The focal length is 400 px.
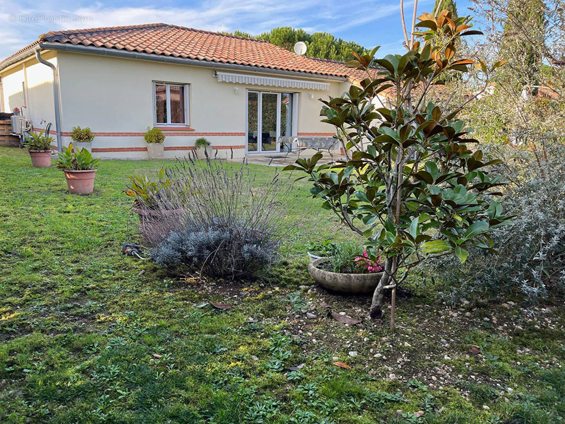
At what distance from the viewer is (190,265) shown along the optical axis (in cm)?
379

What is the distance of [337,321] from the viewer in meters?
3.08

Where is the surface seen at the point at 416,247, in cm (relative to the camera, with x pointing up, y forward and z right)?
(-21, 235, 79)

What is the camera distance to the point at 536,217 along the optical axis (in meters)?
3.19

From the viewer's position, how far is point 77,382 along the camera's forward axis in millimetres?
2236

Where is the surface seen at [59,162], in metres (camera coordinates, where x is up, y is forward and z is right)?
(0.88, 7.07, -3.95)

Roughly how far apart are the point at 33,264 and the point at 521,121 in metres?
5.28

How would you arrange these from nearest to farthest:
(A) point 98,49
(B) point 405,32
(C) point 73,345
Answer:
1. (C) point 73,345
2. (B) point 405,32
3. (A) point 98,49

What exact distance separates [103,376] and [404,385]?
1.76m

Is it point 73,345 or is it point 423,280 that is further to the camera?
point 423,280

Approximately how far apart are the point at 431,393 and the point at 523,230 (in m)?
1.67

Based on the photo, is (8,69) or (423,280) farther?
(8,69)

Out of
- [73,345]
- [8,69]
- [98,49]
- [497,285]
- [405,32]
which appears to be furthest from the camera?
[8,69]

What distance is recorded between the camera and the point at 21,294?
10.9ft

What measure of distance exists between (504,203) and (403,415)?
2.34 m

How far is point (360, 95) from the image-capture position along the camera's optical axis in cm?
271

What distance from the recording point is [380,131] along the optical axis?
2590 millimetres

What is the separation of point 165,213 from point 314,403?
256 centimetres

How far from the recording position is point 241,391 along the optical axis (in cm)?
223

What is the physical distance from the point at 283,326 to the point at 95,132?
39.6 ft

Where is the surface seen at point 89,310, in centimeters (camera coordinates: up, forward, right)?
(-77, 314, -152)

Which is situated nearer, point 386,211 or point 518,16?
point 386,211

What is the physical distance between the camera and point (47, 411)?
2020 mm
